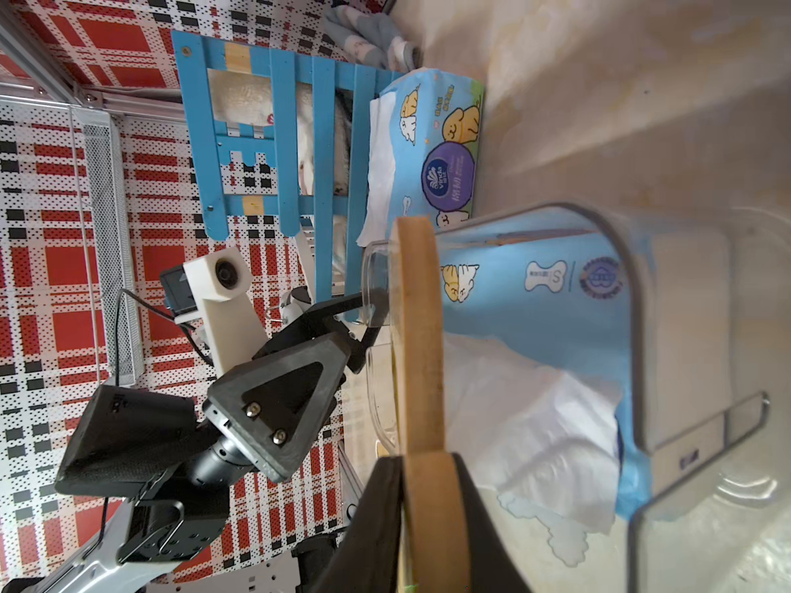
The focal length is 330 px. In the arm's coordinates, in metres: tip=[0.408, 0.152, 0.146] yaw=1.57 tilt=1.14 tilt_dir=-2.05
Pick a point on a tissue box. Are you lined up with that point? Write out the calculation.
Tissue box: pixel (427, 109)
Spot straight below the gripper: (676, 403)
Gap right in the picture: about -0.137 m
Gap up in the picture: about 0.171 m
Picture right, in the arm's axes = (cos(yaw), sin(yaw)) = (cos(1.57), sin(1.57)) = (0.001, 1.000)
Picture up, in the arm's axes = (-sin(yaw), cos(yaw)) = (-1.000, 0.001)
Move = gap right * picture right + gap up * picture up = -0.137 * (0.001, 1.000) + 0.171 * (-1.000, 0.001) = (-0.171, -0.137) m
Goal = tip + move = (0.408, 0.152) + (-0.171, -0.137) = (0.237, 0.015) m
Distance to move = sqrt((-0.171)^2 + (-0.137)^2) = 0.219 m
Lined up (within 0.02 m)? 0.219 >= 0.02, so no
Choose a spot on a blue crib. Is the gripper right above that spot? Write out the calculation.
Blue crib: pixel (289, 68)
Spot straight below the gripper: (676, 403)
Gap right in the picture: about -0.249 m
Gap up in the picture: about 0.234 m
Picture right, in the arm's axes = (cos(yaw), sin(yaw)) = (cos(1.57), sin(1.57)) = (0.001, 1.000)
Picture up, in the arm's axes = (-sin(yaw), cos(yaw)) = (-1.000, 0.001)
Move = gap right * picture right + gap up * picture up = -0.249 * (0.001, 1.000) + 0.234 * (-1.000, 0.001) = (-0.234, -0.249) m
Goal = tip + move = (0.408, 0.152) + (-0.234, -0.249) = (0.174, -0.097) m
Distance to move = sqrt((-0.234)^2 + (-0.249)^2) = 0.342 m
Lined up (within 0.02 m)? 0.342 >= 0.02, so no
